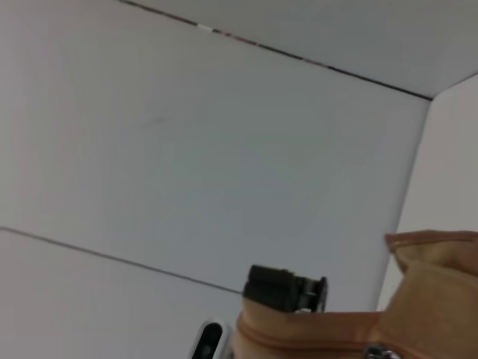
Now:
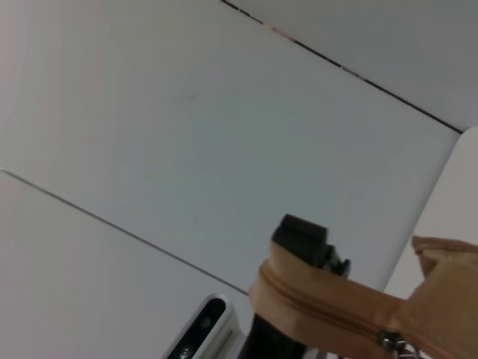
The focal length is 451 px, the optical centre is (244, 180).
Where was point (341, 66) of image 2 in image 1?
[303, 59]
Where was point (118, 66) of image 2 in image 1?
[85, 100]
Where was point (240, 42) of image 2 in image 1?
[200, 54]
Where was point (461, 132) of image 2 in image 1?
[431, 98]
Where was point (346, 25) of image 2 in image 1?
[300, 18]
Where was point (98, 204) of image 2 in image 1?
[93, 239]
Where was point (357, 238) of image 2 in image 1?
[351, 223]
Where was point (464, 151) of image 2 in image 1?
[437, 118]
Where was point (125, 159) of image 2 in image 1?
[111, 190]
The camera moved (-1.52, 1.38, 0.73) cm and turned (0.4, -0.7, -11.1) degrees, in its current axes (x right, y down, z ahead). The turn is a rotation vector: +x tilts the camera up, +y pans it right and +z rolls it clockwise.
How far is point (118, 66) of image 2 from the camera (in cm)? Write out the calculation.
Same point in image 1: (85, 100)
Lens distortion: small
Without the rotation = (85, 100) rotated by (-0.4, 0.7, 11.1) degrees = (109, 75)
Shift in x = 109 - 118 = -9 px, too small to triangulate
Estimated depth ~ 74.4 cm
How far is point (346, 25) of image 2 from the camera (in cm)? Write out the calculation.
Same point in image 1: (300, 18)
Lens distortion: small
Without the rotation = (300, 18) rotated by (-0.4, 0.7, 11.1) degrees = (335, 36)
Shift in x = 335 - 346 = -11 px
Pixels from centre = 335 - 244 = 91 px
Depth = (focal length * move right - pixels from centre * move ahead) / shift = (451 * (-1.52) - 91 * 0.73) / (-11) = (-685.52 - 66.43) / (-11) = -751.95 / (-11) = 68.4 cm
